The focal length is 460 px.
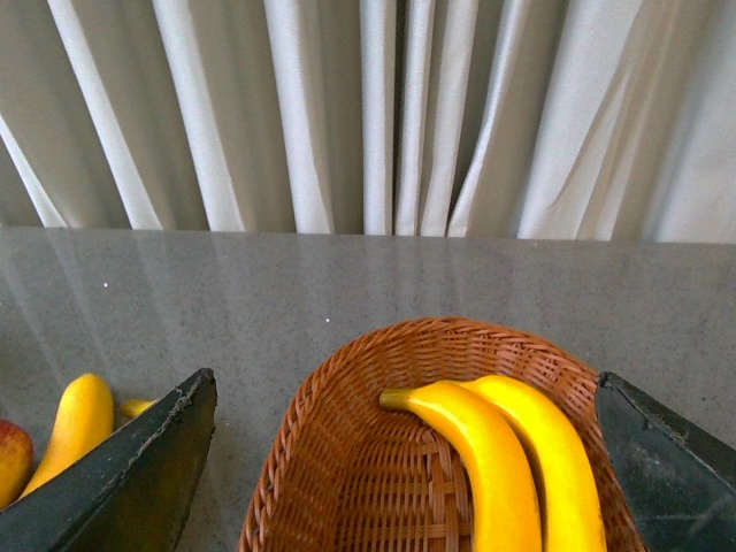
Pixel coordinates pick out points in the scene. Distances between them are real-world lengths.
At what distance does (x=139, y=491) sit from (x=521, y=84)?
23.35 inches

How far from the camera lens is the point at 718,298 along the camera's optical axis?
537 mm

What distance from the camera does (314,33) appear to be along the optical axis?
1.768ft

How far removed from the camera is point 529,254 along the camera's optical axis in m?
0.63

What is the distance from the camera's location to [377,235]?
27.02 inches

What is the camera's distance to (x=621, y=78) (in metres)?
0.50

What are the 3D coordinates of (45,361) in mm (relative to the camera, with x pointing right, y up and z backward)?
(-322, -80, -452)

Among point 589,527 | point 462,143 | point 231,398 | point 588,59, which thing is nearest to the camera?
point 589,527

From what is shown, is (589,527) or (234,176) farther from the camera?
(234,176)

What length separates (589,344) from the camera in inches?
18.46

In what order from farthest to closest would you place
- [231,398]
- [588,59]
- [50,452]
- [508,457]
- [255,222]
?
[255,222] > [588,59] > [231,398] > [50,452] > [508,457]

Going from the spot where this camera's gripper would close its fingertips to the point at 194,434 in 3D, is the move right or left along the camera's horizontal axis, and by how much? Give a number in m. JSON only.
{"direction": "left", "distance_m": 0.041}

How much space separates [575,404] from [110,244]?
25.35 inches

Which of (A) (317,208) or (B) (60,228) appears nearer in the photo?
(A) (317,208)

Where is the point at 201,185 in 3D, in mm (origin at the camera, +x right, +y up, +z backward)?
(-241, 139, -661)

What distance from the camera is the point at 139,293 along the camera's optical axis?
0.56 m

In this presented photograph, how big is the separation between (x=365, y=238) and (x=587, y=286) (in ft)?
1.01

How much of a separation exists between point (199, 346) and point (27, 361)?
0.550 ft

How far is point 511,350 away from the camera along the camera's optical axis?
1.227ft

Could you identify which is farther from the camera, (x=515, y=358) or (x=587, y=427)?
(x=515, y=358)

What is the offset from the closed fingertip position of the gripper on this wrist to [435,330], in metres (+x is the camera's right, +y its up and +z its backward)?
(0.048, -0.019, -0.285)

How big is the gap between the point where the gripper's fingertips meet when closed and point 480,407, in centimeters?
24.6

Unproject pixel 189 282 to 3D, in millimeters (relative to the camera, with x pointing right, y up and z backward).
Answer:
(-226, -1, -578)

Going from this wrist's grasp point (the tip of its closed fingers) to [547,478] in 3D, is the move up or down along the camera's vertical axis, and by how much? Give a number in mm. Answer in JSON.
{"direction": "down", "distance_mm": 102}

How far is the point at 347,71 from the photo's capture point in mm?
582

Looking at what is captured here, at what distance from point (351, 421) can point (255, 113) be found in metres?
0.46

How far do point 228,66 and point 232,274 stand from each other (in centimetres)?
26.5
